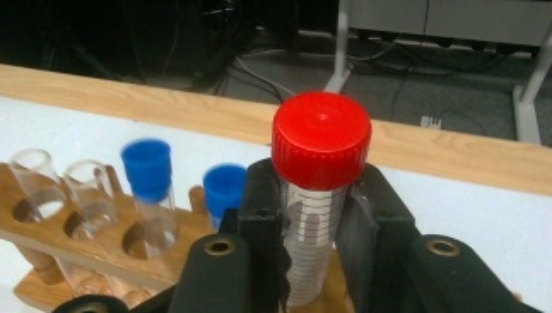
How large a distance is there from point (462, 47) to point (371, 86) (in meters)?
0.607

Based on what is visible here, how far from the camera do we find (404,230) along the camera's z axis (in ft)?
0.229

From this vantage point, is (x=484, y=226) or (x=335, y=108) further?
(x=484, y=226)

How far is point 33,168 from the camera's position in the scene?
0.150 m

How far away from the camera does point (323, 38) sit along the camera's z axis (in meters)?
2.109

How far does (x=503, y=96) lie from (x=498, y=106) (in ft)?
0.311

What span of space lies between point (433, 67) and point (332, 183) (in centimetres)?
192.9

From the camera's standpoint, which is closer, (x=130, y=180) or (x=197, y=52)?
(x=130, y=180)

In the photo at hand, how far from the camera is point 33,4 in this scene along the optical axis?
1.346 meters

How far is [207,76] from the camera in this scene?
172.0 cm

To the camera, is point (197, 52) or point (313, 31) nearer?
point (197, 52)

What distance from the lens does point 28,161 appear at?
0.155m

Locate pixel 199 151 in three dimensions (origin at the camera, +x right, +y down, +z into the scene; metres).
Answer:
(-0.068, -0.004, 0.330)

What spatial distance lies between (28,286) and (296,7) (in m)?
1.497

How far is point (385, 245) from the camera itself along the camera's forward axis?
0.070m

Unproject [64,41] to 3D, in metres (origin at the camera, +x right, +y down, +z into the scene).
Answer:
(-0.814, -0.440, 1.428)

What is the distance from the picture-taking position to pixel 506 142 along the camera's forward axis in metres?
0.357
